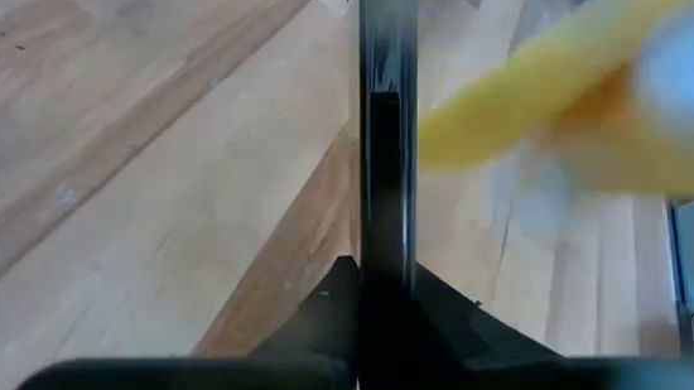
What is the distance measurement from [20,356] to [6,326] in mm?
16

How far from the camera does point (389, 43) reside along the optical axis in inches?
3.26

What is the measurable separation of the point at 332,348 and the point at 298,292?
0.200m

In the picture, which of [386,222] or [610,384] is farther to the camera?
[386,222]

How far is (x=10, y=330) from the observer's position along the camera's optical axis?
0.573 ft

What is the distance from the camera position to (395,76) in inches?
3.26

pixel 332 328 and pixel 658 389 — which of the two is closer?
pixel 658 389

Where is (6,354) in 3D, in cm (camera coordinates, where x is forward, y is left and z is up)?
(16.9, 14.6, -6.8)

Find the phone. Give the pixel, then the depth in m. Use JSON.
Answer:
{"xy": [385, 167], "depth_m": 0.083}

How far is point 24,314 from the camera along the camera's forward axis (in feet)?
0.594

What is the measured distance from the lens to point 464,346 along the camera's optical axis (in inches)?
2.41

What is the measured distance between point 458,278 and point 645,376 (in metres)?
0.289

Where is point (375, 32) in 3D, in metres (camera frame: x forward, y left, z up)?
(0.082, -0.006, 0.032)

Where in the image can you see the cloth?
(565, 92)

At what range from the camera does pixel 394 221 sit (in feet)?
0.273

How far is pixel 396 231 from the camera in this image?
83mm

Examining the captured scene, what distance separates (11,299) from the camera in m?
0.182
